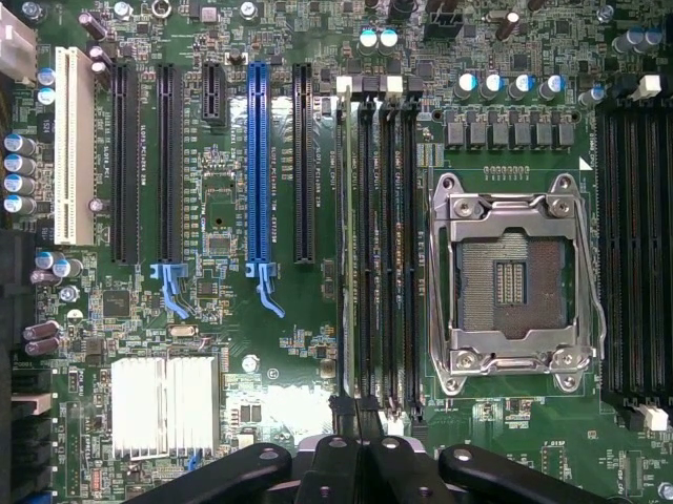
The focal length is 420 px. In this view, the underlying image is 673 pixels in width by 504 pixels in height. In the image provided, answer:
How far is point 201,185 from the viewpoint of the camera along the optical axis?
0.635ft

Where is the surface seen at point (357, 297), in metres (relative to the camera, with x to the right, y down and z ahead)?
(0.010, 0.019, 0.193)

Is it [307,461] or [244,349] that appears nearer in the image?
[307,461]

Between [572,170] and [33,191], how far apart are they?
25.5cm

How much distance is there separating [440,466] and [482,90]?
0.167 metres

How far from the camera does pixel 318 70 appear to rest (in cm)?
19.6

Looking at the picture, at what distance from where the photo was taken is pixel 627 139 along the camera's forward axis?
195 mm

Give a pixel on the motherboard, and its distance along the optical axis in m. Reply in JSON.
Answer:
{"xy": [315, 314], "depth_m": 0.193}

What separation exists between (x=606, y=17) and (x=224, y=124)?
19.2cm

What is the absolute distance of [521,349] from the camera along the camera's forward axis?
0.624ft

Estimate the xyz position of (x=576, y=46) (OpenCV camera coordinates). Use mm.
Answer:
(117, -103, 199)

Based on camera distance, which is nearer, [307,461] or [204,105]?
[307,461]

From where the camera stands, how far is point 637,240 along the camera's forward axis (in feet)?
0.636

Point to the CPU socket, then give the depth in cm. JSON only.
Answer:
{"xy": [515, 272], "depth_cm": 19.3}

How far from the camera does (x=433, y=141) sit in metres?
0.196

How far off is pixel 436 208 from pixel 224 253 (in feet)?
0.332

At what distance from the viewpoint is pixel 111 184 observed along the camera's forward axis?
188 mm

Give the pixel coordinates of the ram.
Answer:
(345, 243)

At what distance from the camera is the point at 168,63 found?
185 millimetres
